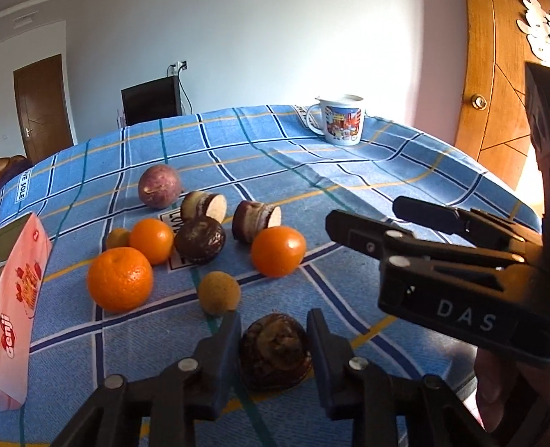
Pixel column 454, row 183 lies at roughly 315mm from the camera.
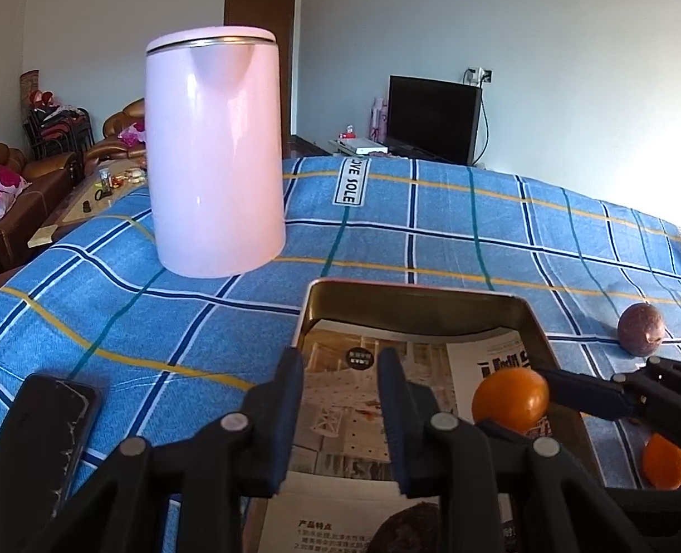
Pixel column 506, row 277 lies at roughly 315mm from the camera.
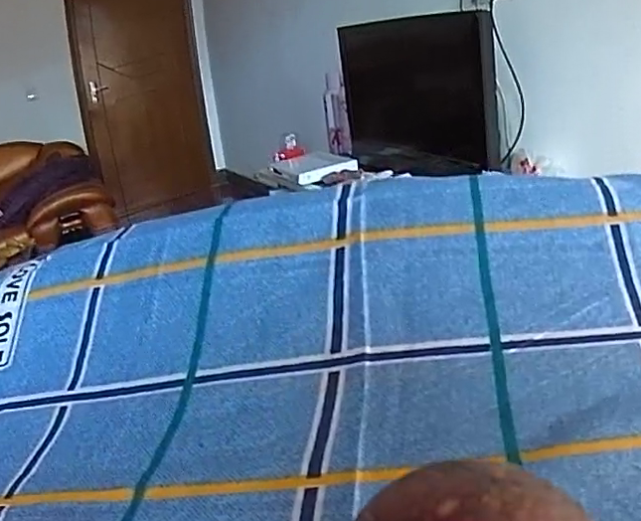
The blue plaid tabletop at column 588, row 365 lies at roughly 258mm from the camera.
